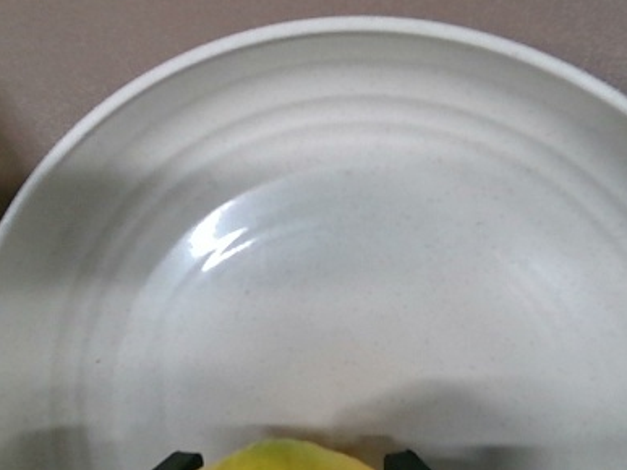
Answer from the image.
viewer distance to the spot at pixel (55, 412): 17.1 cm.
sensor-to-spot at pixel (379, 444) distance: 15.5 cm.
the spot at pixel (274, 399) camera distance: 16.0 cm.
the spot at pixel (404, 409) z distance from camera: 15.3 cm.
